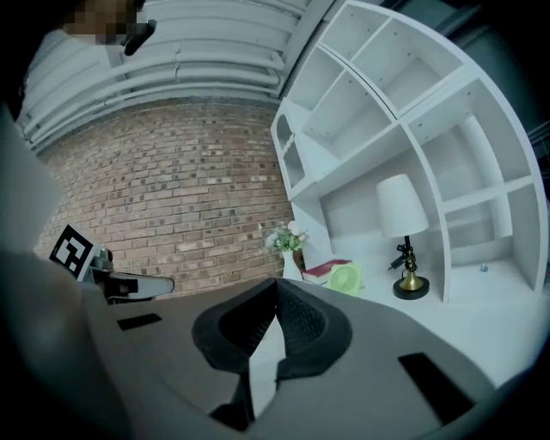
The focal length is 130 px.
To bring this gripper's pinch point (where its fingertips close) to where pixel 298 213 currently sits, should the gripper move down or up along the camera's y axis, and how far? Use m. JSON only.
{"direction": "up", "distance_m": 0.071}

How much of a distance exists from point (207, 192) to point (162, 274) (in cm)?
58.9

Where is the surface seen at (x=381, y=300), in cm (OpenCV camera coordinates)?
(34.8, 27.9, 31.6)

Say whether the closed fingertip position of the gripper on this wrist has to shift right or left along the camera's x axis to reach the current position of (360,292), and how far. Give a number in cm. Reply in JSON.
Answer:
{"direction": "right", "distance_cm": 33.8}

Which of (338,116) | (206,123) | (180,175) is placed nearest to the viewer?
(338,116)

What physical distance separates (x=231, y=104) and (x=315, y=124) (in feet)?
3.372

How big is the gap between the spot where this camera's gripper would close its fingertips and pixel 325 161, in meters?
0.708

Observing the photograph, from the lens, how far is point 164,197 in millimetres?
693

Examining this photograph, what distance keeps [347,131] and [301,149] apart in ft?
1.006

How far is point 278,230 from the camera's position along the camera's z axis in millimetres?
695

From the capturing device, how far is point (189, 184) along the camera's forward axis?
0.770m

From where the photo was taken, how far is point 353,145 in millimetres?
607

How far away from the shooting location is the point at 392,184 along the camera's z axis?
0.304 m

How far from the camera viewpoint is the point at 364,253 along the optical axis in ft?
2.264

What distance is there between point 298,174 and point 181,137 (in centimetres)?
96.4

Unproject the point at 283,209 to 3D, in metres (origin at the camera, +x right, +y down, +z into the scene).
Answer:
(0.055, -0.053, 0.980)

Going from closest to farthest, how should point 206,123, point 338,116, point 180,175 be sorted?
1. point 338,116
2. point 180,175
3. point 206,123

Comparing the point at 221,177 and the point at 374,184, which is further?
the point at 221,177

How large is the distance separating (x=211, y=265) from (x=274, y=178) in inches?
30.48

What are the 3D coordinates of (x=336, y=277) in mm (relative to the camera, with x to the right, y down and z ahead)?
(243, 245, 468)

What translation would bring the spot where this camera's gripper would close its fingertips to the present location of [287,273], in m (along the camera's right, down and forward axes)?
(0.068, 0.251, 0.548)

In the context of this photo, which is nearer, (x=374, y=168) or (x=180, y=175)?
(x=374, y=168)

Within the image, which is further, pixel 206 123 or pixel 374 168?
pixel 206 123

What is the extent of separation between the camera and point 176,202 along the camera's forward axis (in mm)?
718

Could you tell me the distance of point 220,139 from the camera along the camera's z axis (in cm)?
92.1

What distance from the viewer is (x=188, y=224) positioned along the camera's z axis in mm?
721

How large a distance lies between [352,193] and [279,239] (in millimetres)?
525
